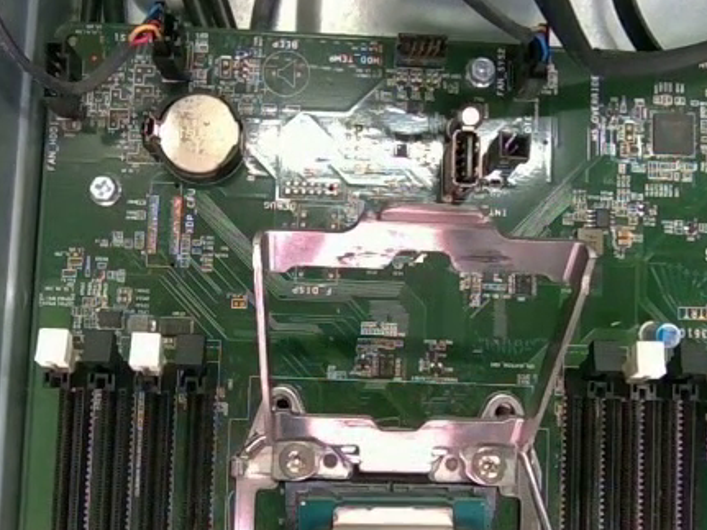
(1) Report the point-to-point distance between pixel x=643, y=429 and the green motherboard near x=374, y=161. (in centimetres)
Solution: 9.5 centimetres
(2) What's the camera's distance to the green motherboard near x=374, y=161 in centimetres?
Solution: 17.0 centimetres
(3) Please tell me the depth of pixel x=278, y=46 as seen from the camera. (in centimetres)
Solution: 17.3 centimetres
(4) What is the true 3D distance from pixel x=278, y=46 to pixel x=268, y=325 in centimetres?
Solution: 7.3 centimetres
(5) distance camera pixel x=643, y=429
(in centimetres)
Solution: 15.8 centimetres
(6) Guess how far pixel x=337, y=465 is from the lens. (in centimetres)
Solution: 15.2 centimetres
